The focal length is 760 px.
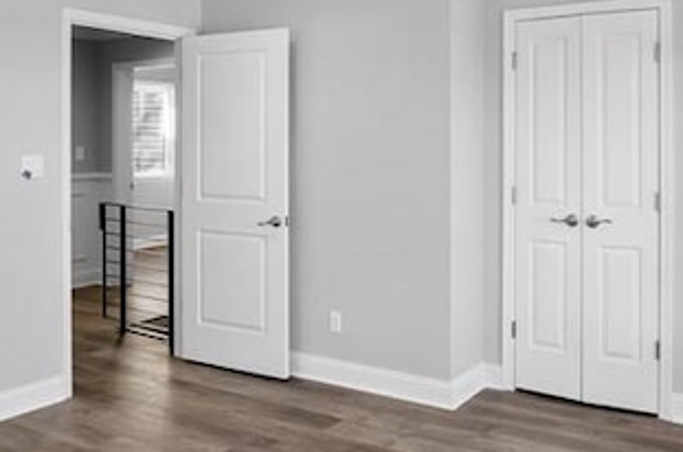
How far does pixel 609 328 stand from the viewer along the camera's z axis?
391 centimetres

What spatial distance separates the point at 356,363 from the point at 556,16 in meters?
2.18

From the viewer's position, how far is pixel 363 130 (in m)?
4.20

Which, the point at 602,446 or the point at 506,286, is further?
the point at 506,286

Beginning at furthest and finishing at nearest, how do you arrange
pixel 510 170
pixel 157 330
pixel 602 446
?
1. pixel 157 330
2. pixel 510 170
3. pixel 602 446

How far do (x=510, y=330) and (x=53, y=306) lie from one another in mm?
2457

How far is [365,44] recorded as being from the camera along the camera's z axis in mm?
4137

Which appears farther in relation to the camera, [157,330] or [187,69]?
[157,330]

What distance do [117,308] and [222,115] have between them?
2712 millimetres

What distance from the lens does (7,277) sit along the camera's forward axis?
3.99 m

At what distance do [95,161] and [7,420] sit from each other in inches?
164

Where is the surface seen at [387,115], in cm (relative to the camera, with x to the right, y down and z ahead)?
(25, -60, 409)

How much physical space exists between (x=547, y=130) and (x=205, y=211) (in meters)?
2.12

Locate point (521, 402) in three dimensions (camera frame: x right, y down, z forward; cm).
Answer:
(96, 92, 408)

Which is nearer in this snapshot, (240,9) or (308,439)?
(308,439)

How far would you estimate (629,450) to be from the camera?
342cm

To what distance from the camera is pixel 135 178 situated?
8.54m

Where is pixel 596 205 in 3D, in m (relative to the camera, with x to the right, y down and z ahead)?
(1.32, -0.11, 3.88)

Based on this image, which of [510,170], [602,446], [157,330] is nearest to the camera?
[602,446]

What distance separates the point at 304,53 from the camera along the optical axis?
4.38 meters

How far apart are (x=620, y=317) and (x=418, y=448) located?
125 centimetres

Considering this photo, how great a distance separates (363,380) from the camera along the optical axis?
14.2 feet

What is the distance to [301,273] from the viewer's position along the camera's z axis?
14.9 feet
